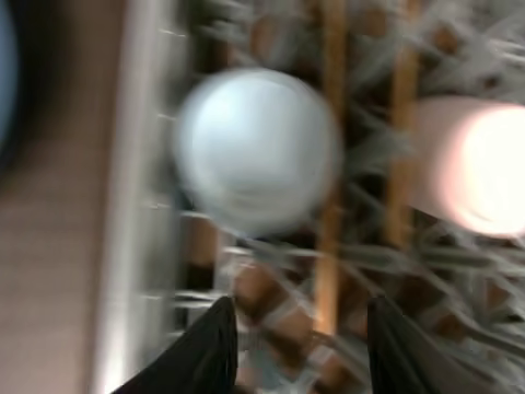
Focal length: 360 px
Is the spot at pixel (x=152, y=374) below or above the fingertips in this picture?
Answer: below
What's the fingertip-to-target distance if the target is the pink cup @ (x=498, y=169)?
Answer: 11.1 centimetres
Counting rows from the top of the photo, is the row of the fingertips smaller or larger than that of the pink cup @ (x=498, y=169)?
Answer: larger
